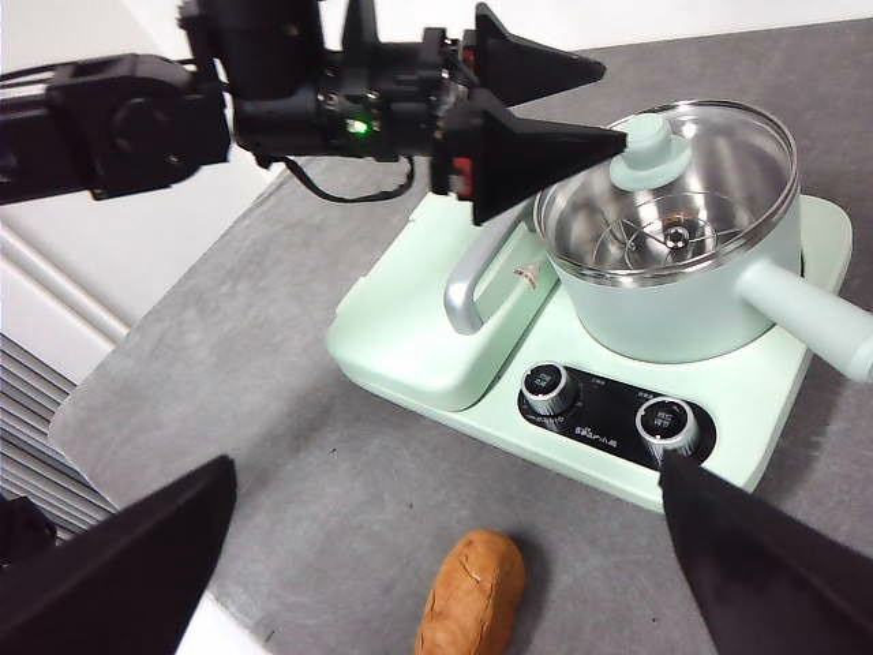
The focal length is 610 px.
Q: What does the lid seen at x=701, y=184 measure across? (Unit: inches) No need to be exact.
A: Around 4 in.
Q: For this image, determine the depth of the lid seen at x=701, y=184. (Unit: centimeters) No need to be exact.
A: Around 38 cm.
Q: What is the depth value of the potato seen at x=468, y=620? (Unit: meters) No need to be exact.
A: Around 0.37 m.
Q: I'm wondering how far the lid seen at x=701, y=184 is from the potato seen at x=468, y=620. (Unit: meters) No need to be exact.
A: Around 0.30 m.
